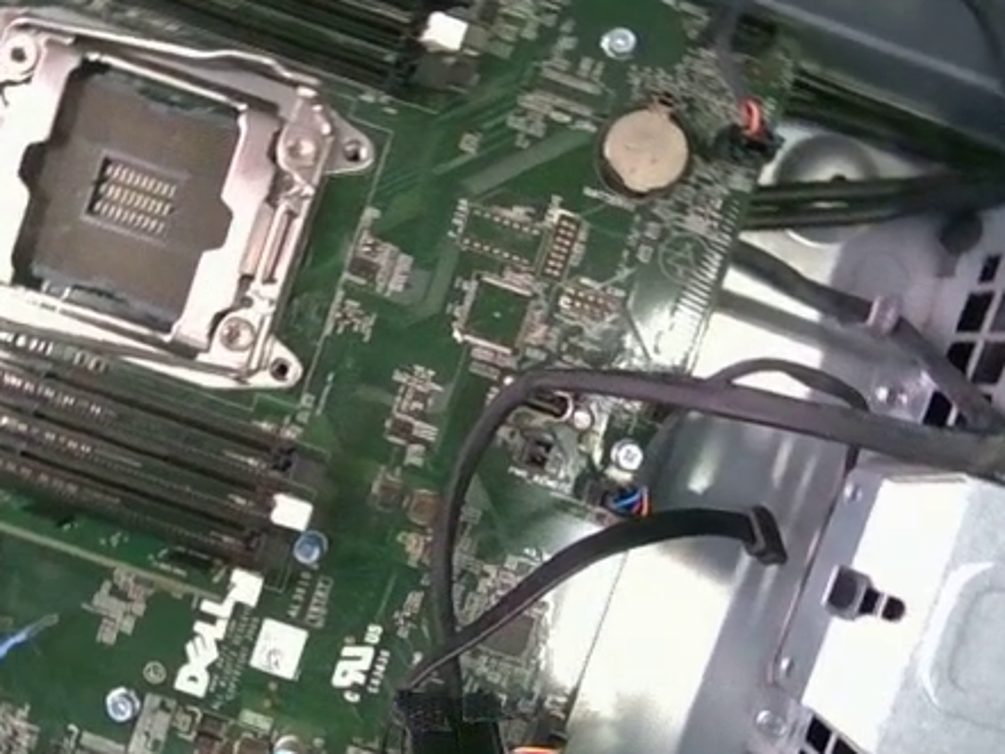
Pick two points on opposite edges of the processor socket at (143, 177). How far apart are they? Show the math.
Real size ≈ 7.6 cm
Endpoints: (87, 347), (186, 49)
Size in the image = √((186 - 87)² + (347 - 49)²) = 314 px
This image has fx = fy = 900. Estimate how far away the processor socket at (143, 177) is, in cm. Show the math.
Distance from the camera = focal length · real size / size in the image = 900 · 7.6 / 314 = 21.8 cm
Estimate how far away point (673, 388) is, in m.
0.17
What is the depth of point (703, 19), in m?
0.22
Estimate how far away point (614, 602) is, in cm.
24.1
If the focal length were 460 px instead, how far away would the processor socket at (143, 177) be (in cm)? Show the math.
Distance from the camera = focal length · real size / size in the image = 460 · 7.6 / 314 = 11.1 cm
